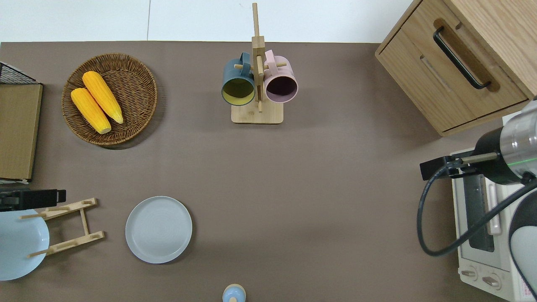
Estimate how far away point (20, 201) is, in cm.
40.5
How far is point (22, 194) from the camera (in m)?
0.406
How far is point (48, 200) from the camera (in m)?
0.467
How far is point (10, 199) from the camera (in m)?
0.392
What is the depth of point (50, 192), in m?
0.473
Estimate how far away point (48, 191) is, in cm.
47.6
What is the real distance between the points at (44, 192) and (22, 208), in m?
0.038
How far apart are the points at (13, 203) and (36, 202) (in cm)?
4.3
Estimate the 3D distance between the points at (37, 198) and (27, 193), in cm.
2.4
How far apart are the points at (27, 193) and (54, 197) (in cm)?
6.9
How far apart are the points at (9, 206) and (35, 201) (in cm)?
4.7
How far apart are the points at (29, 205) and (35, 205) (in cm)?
0.7
